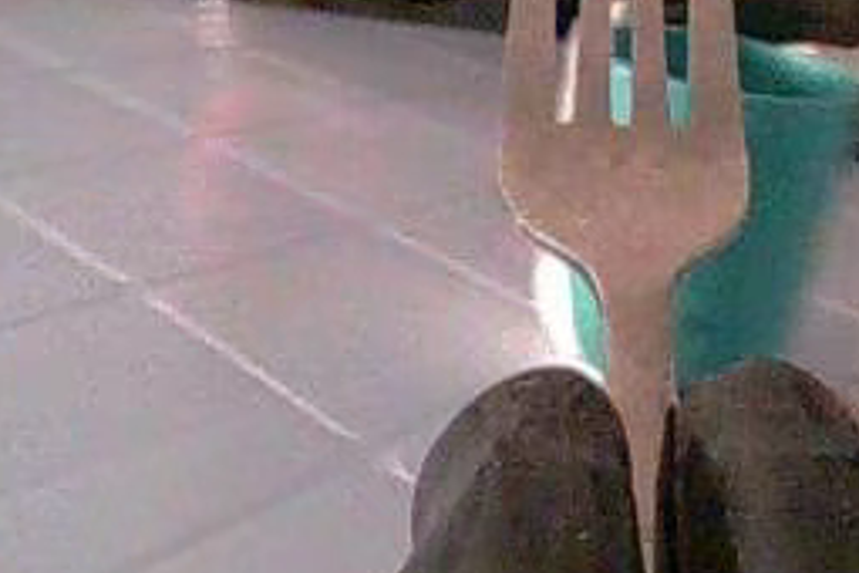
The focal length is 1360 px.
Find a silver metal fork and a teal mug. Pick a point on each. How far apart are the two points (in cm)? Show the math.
Silver metal fork: at (631, 193), depth ≈ 12.8 cm
Teal mug: at (739, 301), depth ≈ 36.0 cm
Difference across the image ≈ 4.9 cm
Depth difference = 36.0 - 12.8 = 23.2 cm
Straight-line distance = sqrt(difference across the image^2 + depth difference^2) = sqrt(4.9^2 + 23.2^2) = 23.7 cm
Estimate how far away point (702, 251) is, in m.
0.12
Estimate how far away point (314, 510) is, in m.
0.30
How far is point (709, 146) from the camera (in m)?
0.13
